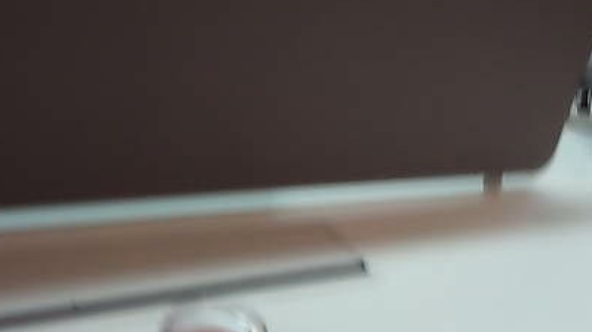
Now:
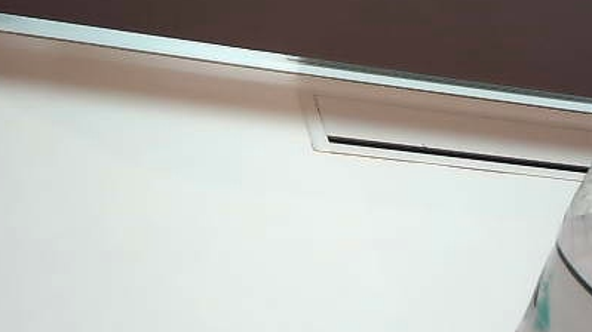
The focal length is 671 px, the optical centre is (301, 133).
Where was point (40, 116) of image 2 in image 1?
out of view
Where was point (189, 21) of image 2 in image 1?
out of view
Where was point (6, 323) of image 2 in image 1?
out of view
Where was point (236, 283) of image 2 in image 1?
out of view
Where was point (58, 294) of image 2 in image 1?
out of view
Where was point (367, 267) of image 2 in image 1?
out of view
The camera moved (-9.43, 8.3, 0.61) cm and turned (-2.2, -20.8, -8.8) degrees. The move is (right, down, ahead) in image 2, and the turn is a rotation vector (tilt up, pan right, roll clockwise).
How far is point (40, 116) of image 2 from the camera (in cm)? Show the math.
Same point in image 1: out of view, so can't triangulate
Depth ≈ 51.4 cm
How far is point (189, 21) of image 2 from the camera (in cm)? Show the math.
Same point in image 1: out of view, so can't triangulate
Depth ≈ 64.8 cm
